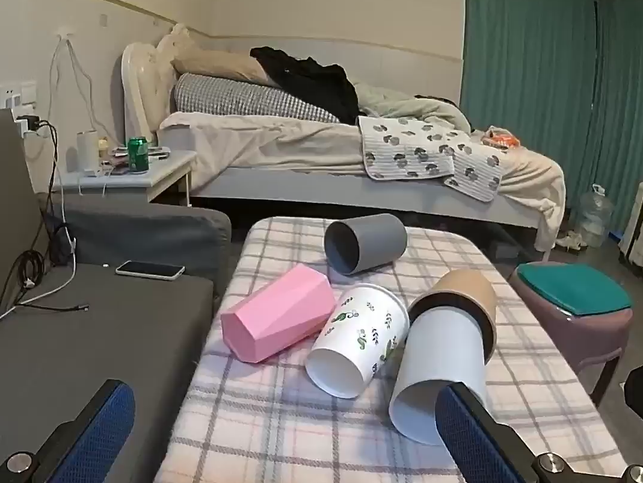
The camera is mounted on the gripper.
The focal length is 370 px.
Would moving the gripper leftward in the image take it from the phone toward the white leaf-print cup located at [358, 340]?

no

Which of the image's two halves, right or left, should you print if you want the plain white cup located at [439, 370] out of the print?

left

To group a napkin with the tan cup located at [469, 298], which side of the photo, left or right, should it be placed on?

right

If the phone is tapped gently on its left side as the camera sees it, so it shifts a bit, are the tan cup located at [469, 298] and the phone further apart or closer together afterwards?

closer together

A robot must accept the correct claim about distance to the camera. Which does it accept: the plain white cup located at [439, 370] is nearer or the phone is nearer?

the plain white cup is nearer

If this photo were mirrored by mistake, on which side of the pink faceted cup located at [276, 313] would the plain white cup located at [439, 370] appear, left or right?

left

